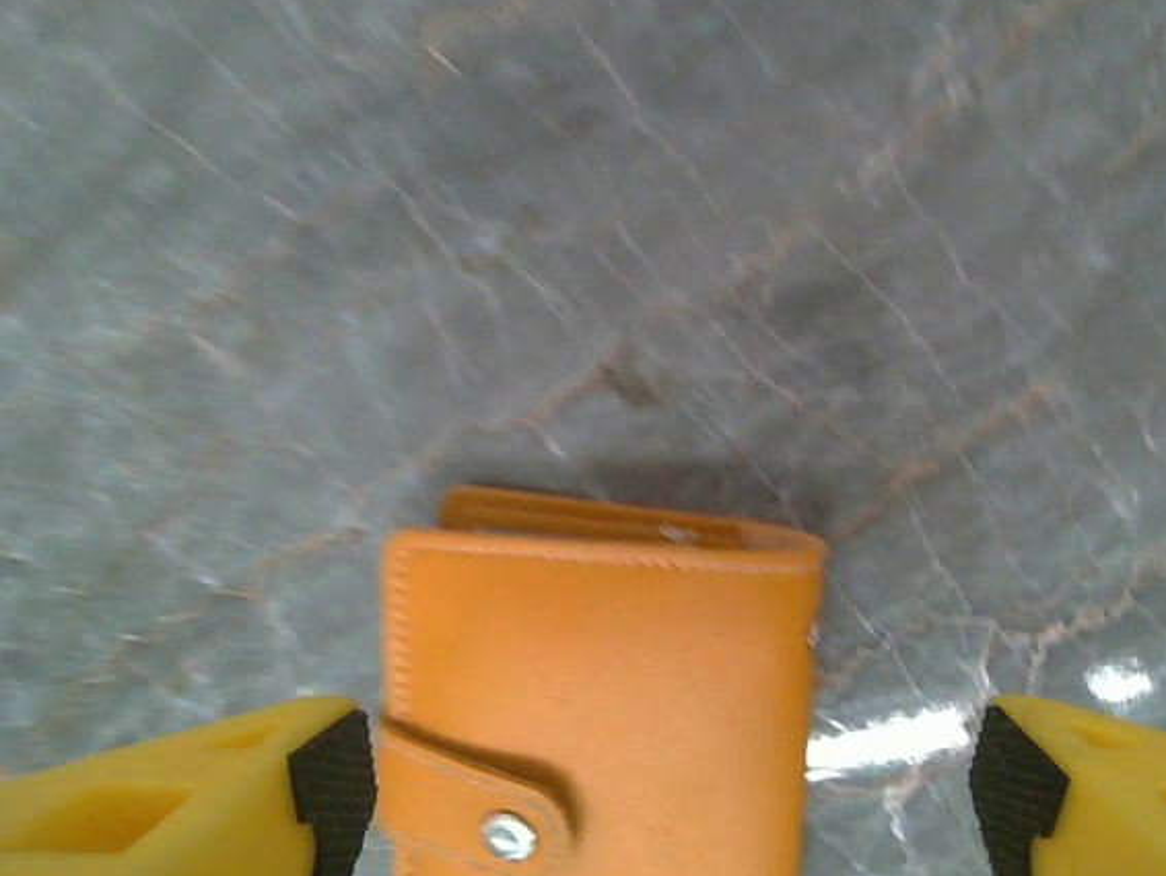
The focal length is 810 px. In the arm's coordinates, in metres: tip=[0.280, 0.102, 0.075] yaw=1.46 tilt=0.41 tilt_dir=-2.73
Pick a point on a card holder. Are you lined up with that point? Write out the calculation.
Card holder: at (610, 703)
Going straight down, the gripper lands at: (724, 612)
Gap right in the image ≈ -0.019 m
Gap up in the image ≈ -0.018 m
Image right, in the arm's axes = (cos(yaw), sin(yaw)) = (cos(1.46), sin(1.46)) = (0.111, 0.994)
Image up, in the arm's axes = (-sin(yaw), cos(yaw)) = (-0.994, 0.111)
Move = gap right × image right + gap up × image up = -0.019 × (0.111, 0.994) + (-0.018) × (-0.994, 0.111) = (0.016, -0.021) m
Target = tip + move = (0.280, 0.102) + (0.016, -0.021) = (0.296, 0.081) m
Distance to move = √(0.016² + (-0.021)²) = 0.026 m
Lined up (within 0.02 m)? 0.026 ≥ 0.02, so no
